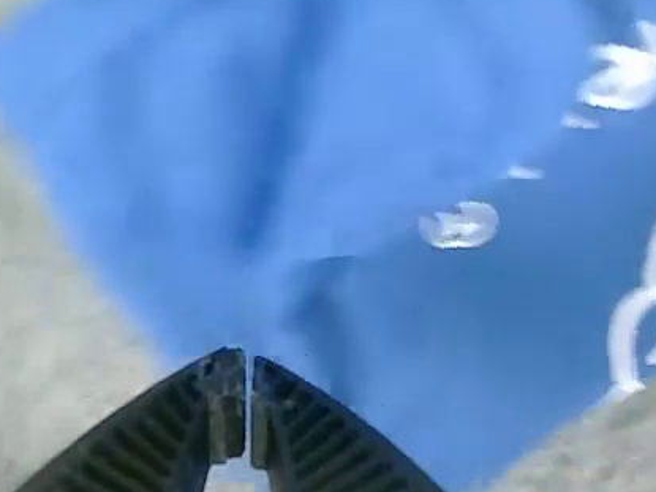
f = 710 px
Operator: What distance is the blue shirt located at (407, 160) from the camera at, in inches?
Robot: 7.2 inches
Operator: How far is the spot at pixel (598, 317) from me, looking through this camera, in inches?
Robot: 7.7 inches
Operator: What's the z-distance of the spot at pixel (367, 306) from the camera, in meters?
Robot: 0.198 meters
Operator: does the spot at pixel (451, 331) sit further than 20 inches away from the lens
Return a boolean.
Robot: false
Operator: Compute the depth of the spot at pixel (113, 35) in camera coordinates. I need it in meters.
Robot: 0.171 meters
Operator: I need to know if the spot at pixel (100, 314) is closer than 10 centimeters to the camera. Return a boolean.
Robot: false
